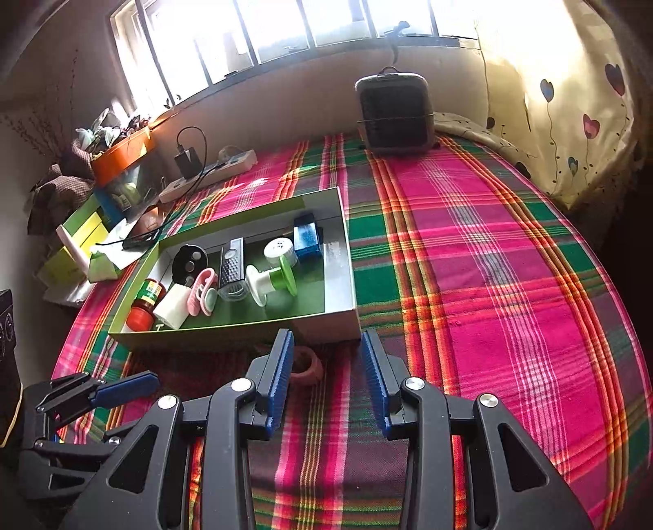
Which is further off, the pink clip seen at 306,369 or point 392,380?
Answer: the pink clip seen at 306,369
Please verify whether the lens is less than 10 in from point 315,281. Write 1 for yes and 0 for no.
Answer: 1
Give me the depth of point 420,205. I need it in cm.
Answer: 24.5 cm
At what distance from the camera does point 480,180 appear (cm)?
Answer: 25.8 cm
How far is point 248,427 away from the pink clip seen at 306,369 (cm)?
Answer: 8.6 cm
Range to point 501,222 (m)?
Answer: 0.201 m
